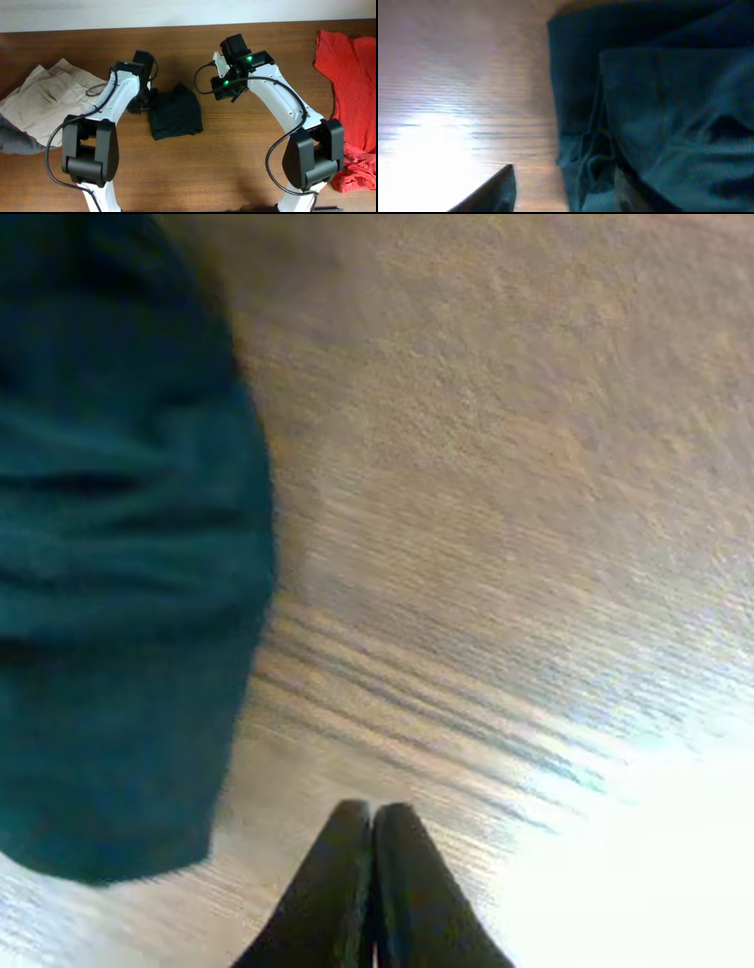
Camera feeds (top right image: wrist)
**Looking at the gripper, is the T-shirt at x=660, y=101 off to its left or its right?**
Confirmed: right.

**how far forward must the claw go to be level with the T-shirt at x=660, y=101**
About 4.2 cm.

